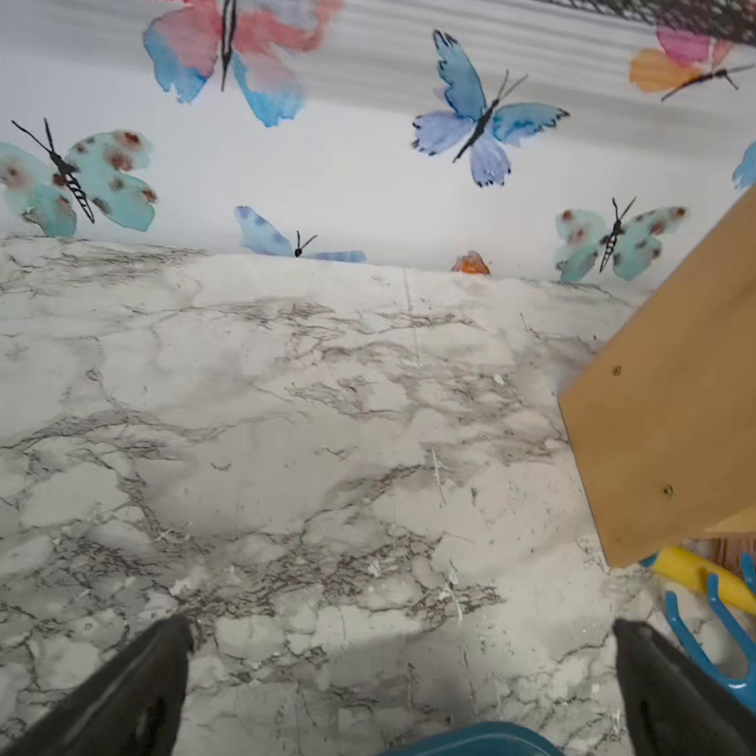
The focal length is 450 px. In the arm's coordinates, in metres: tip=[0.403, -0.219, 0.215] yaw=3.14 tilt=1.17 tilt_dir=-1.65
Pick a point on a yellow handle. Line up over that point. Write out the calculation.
Yellow handle: at (680, 565)
Spot straight below the gripper: (329, 732)
Error right in the picture ≈ 0.237 m
Error up in the picture ≈ 0.091 m
Picture right, in the arm's axes = (cos(yaw), sin(yaw)) = (cos(3.14), sin(3.14)) = (-1.000, 0.002)
Picture up, in the arm's axes = (-sin(yaw), cos(yaw)) = (-0.002, -1.000)
Move = error right × picture right + error up × picture up = 0.237 × (-1.000, 0.002) + 0.091 × (-0.002, -1.000) = (-0.237, -0.091) m
Target = tip + move = (0.403, -0.219) + (-0.237, -0.091) = (0.166, -0.310) m
Distance to move = √((-0.237)² + (-0.091)²) = 0.254 m
Lined up before moving (within 0.02 m)? 0.254 ≥ 0.02, so no
